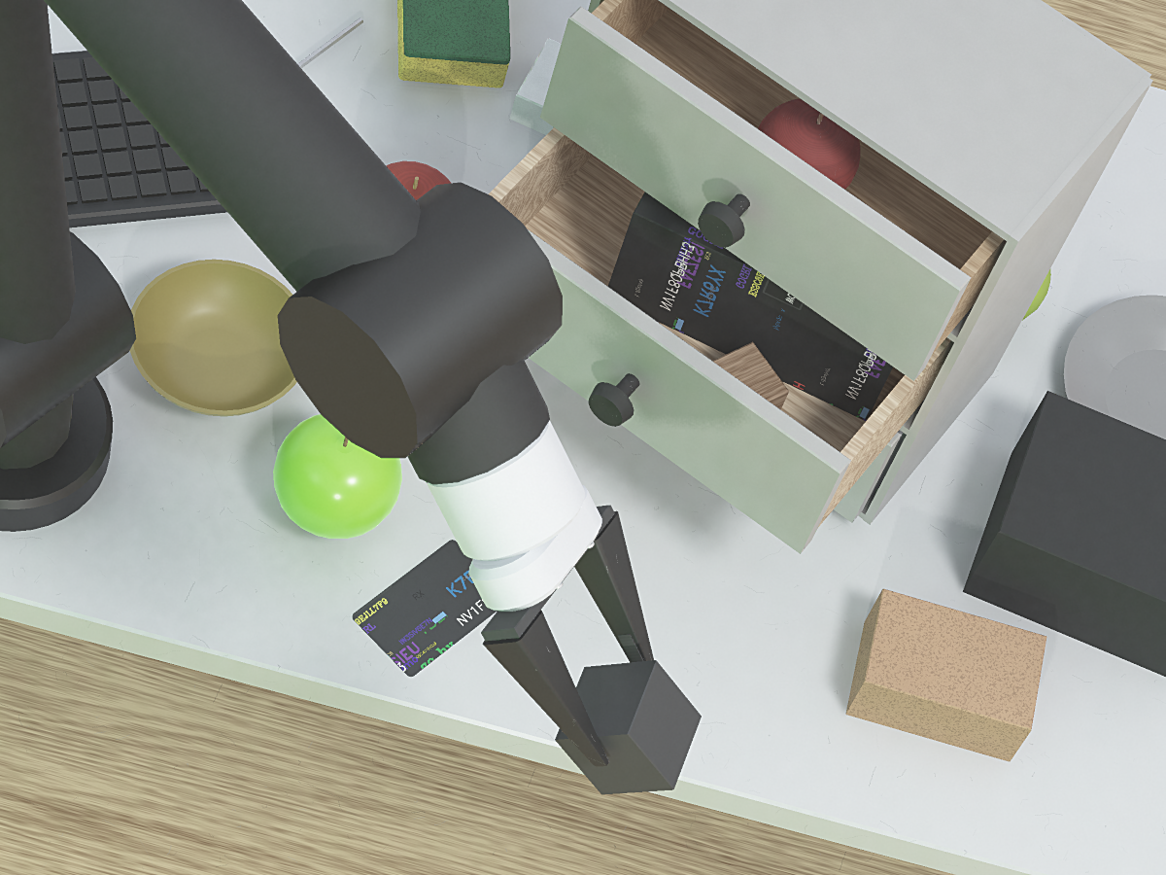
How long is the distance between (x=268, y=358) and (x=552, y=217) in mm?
201

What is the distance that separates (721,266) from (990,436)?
296 mm

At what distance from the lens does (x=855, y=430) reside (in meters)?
1.969

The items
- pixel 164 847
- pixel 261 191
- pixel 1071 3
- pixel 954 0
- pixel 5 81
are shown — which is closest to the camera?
pixel 261 191

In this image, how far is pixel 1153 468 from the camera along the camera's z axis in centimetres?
203.6

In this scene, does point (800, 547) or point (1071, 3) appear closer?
point (800, 547)

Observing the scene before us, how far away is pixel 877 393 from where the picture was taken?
1.945 metres

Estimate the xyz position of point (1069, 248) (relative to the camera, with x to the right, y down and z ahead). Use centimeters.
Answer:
(32.9, -12.8, 221.4)

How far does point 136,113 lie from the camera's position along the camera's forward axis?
2110 millimetres

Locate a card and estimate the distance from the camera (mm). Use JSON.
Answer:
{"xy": [425, 610], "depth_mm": 1981}

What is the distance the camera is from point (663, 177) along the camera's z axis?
1881 mm

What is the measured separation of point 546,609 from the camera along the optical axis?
1.998 meters

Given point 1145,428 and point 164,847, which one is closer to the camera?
point 1145,428

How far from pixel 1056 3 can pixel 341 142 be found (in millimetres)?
2149

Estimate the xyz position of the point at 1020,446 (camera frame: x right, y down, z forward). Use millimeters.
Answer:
(278, 6, 2074)

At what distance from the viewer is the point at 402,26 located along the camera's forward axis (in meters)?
2.175

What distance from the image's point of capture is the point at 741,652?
6.584 feet

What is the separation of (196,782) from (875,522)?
3.315ft
